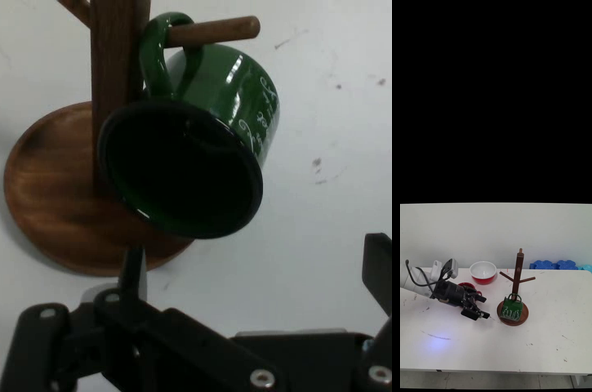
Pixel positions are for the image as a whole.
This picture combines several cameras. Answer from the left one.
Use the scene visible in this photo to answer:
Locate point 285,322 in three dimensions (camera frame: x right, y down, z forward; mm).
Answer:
(60, 85, 335)

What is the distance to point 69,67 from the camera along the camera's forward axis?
16.75 inches

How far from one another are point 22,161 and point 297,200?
0.686 ft

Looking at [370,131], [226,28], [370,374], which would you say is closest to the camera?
[370,374]

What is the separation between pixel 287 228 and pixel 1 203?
0.21m

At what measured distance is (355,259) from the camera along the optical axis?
374mm

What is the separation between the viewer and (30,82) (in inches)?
16.06

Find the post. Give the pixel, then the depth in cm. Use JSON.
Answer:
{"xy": [118, 65], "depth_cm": 23.4}

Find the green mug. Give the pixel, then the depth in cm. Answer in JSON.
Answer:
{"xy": [188, 162], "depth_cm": 31.3}

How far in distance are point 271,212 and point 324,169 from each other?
0.07 meters

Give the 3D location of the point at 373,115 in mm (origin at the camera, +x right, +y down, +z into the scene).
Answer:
(160, -73, 460)

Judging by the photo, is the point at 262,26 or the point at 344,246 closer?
the point at 344,246

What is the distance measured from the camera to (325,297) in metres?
0.35

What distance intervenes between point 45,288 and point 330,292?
19.4 cm

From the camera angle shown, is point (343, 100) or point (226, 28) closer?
point (226, 28)

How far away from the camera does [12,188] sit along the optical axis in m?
0.33

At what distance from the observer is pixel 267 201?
1.270 ft

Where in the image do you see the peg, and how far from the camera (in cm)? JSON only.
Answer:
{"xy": [212, 30], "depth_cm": 22.1}

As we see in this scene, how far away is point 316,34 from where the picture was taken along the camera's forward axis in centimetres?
51.0

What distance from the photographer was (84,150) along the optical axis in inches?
14.16
